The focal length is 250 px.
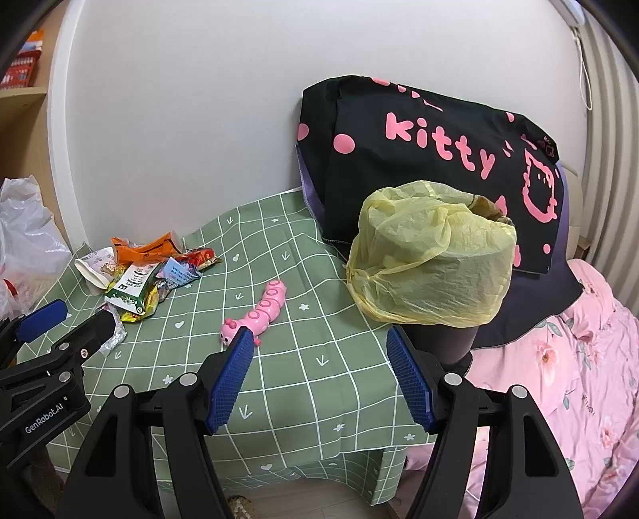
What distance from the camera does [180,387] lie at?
66 millimetres

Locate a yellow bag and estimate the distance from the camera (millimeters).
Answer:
(433, 252), 225 millimeters

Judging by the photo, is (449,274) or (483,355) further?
(483,355)

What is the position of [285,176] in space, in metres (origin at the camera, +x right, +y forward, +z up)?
(-0.069, 0.480, 0.189)

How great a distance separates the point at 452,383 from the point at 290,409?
19.2cm

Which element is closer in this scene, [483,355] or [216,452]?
[216,452]

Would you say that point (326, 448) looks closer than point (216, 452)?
No

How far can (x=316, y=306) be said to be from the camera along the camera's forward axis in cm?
34.2

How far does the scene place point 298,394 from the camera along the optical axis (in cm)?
22.6

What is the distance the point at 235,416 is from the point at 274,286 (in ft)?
0.62

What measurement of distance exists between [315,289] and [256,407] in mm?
187

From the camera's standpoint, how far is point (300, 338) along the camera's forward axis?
292mm

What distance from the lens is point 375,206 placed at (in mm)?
315

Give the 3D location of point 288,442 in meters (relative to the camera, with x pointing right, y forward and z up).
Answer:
(-0.033, 0.216, -0.188)

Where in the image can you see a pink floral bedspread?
(567,379)

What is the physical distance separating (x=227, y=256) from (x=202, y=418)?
1.337 ft

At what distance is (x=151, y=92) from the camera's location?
301mm

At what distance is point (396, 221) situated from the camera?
10.57 inches

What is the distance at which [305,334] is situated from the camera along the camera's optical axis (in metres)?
0.30
